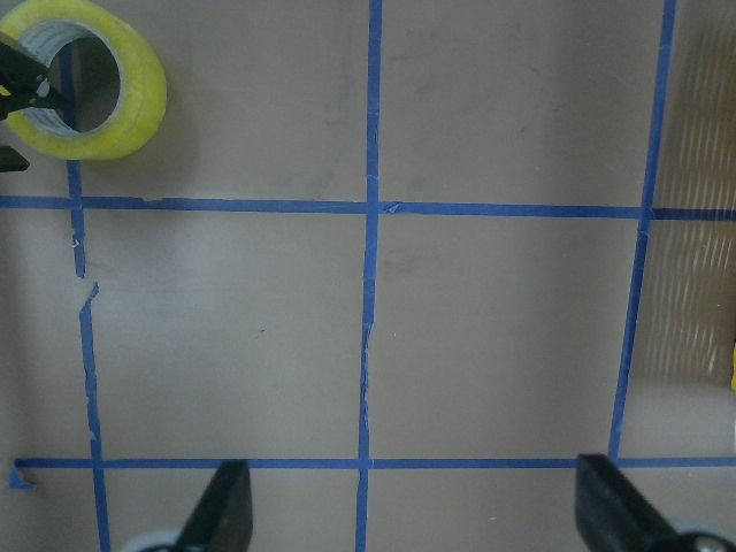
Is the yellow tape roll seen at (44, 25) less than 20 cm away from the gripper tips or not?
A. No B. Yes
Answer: A. No
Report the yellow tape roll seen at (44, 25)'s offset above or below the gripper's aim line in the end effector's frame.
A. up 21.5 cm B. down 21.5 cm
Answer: A. up 21.5 cm
